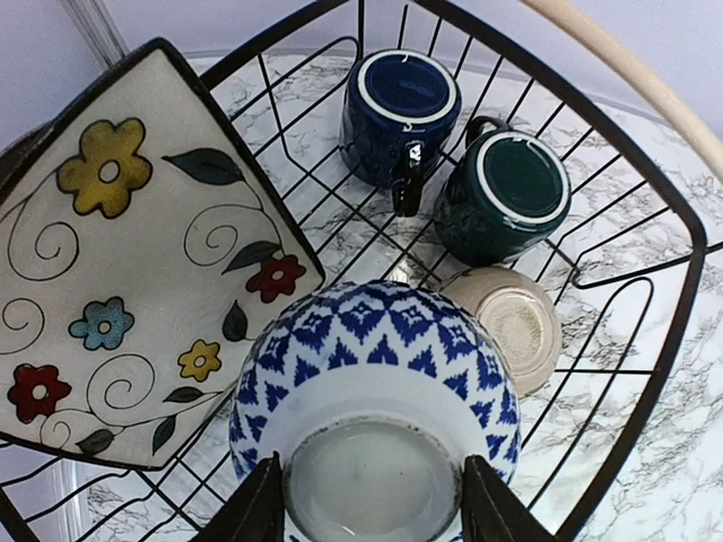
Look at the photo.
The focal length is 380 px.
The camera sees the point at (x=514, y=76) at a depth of 0.394 meters.
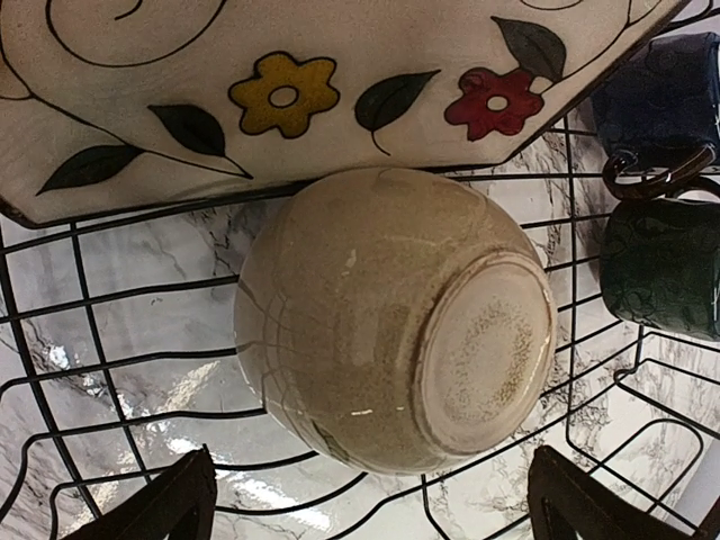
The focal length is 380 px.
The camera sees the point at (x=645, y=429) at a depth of 0.342 meters.
